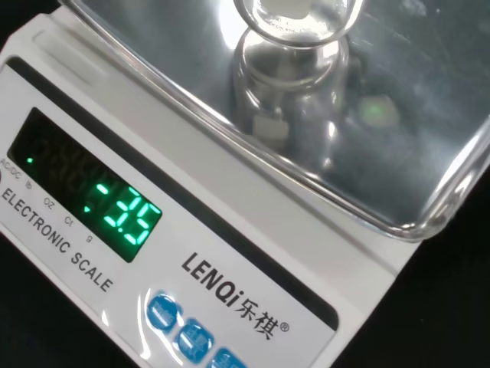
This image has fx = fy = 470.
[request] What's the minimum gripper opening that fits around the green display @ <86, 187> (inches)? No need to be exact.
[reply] 1 inch
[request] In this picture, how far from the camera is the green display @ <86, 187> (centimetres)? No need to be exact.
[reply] 19 centimetres
